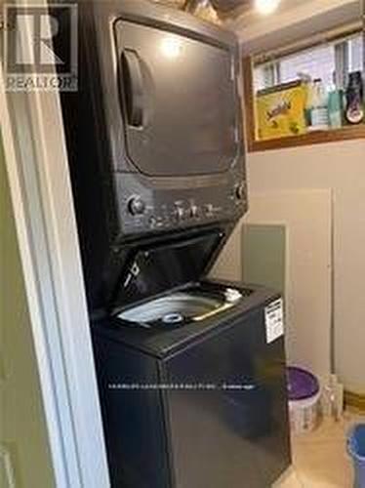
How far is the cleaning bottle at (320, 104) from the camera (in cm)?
257.0
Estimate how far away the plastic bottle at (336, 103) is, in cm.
248.4
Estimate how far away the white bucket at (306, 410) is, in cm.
245.3
